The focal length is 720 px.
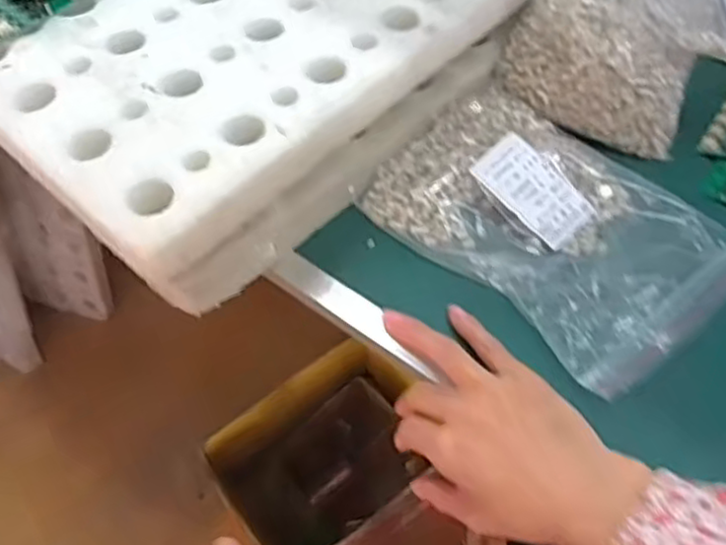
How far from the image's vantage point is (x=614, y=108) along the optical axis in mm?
503

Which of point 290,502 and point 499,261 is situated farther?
point 290,502

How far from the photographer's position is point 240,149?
16.77 inches

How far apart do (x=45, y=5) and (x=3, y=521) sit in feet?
2.942

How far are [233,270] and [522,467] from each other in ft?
0.696

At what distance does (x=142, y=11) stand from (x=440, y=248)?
0.873ft

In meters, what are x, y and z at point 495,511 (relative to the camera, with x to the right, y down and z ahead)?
(0.071, 0.127, 0.384)

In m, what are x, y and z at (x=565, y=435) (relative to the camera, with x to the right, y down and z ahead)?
(0.108, 0.087, 0.382)

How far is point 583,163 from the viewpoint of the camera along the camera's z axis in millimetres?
517

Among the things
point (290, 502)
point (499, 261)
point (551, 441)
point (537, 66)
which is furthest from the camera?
point (290, 502)

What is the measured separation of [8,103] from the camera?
46.5 centimetres

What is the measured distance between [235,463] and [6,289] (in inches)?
20.43

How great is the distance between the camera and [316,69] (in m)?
0.464

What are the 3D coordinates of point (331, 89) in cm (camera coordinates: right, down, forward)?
(-1.9, -11.6, 45.1)

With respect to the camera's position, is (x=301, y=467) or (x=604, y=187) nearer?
(x=604, y=187)

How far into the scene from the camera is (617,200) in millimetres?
501

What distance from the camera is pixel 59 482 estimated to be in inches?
44.90

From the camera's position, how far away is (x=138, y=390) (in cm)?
116.8

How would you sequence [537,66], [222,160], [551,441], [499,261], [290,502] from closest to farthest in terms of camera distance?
[551,441] < [222,160] < [499,261] < [537,66] < [290,502]

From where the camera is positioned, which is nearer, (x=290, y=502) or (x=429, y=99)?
(x=429, y=99)

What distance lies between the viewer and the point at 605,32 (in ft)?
1.599

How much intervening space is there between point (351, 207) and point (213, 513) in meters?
0.826

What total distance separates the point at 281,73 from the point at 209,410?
0.837m
